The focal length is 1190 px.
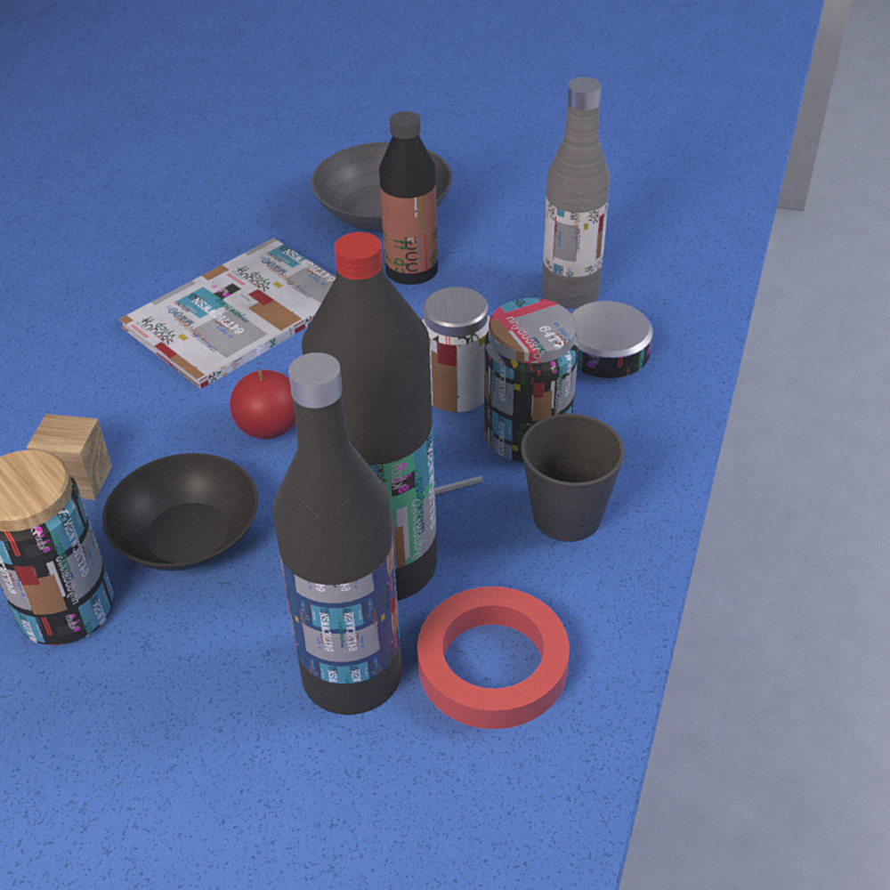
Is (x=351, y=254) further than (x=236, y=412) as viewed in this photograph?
No

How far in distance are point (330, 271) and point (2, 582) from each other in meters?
0.527

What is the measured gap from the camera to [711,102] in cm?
152.1

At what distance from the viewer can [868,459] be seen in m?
2.012

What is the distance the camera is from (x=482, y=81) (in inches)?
61.90

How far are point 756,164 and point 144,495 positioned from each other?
829 mm

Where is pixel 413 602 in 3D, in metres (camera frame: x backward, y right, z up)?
(-0.951, -0.025, -0.125)

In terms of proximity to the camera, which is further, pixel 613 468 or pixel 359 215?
pixel 359 215

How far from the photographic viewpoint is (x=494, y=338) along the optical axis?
98.4cm

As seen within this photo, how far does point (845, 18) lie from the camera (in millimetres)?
2250

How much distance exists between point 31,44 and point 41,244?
507mm

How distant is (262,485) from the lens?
41.23 inches

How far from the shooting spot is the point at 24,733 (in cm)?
87.0

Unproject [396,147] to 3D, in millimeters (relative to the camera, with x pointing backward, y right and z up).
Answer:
(-1159, -47, 289)

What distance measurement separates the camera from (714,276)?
125.5 centimetres

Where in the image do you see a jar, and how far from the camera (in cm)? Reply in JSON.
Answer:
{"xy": [49, 552], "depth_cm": 85.3}

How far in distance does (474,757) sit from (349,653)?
12.0cm

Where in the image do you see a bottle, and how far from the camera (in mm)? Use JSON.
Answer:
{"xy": [384, 396], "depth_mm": 801}

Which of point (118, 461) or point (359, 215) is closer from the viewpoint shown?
point (118, 461)
